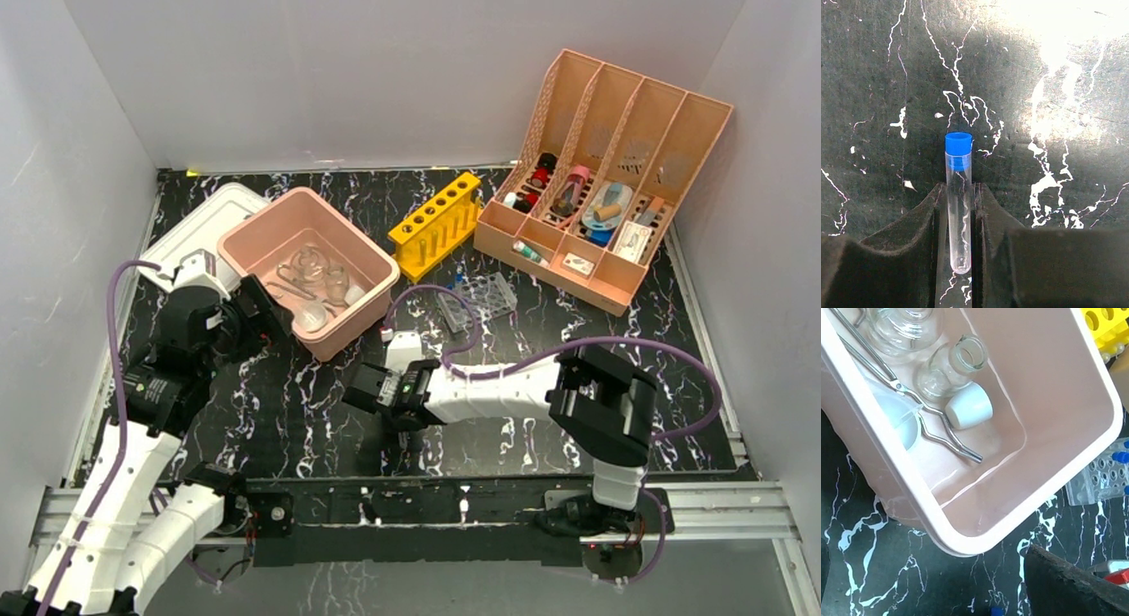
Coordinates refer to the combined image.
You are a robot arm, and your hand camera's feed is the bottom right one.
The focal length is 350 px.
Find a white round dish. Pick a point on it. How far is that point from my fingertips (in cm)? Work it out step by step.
Where the fingertips would meet: at (924, 549), depth ≈ 14.9 cm
White round dish: at (969, 405), depth ≈ 36.1 cm
Ahead = object depth − fingertip depth = 36.1 − 14.9 = 21.2 cm
Right of the fingertips ≈ 4.4 cm
Down from the fingertips ≈ -12.2 cm
Distance = √(ahead² + right² + down²) = √(21.2² + 4.4² + (-12.2)²) = 24.9 cm
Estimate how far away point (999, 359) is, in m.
0.360
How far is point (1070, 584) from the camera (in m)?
0.098
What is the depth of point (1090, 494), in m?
0.436
